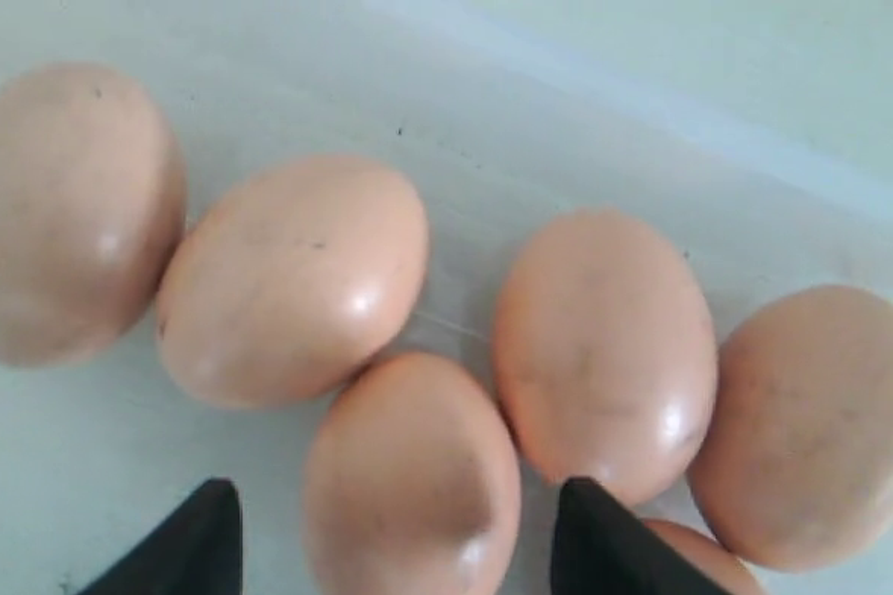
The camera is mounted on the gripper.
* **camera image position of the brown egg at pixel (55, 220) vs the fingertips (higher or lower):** Higher.
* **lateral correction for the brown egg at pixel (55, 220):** Left.
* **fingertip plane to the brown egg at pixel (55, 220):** 2.5 cm.
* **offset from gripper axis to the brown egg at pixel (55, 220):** Left 5.8 cm and up 4.5 cm.
